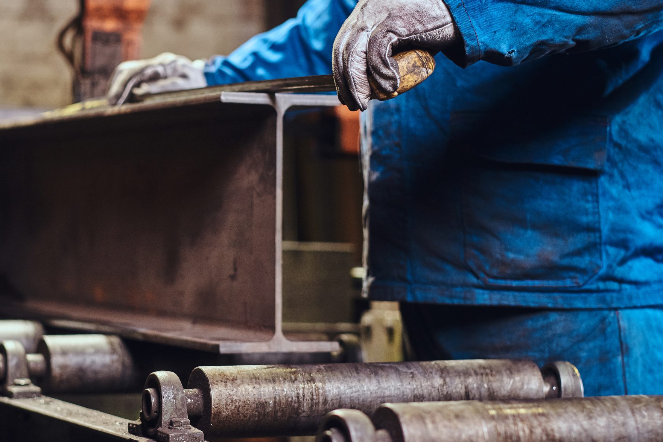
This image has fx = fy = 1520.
Can you tell me whether the gray work glove at pixel (387, 39) or the blue trousers at pixel (563, 337) is closer to the camera? Answer in a sentence. Answer: That's the gray work glove.
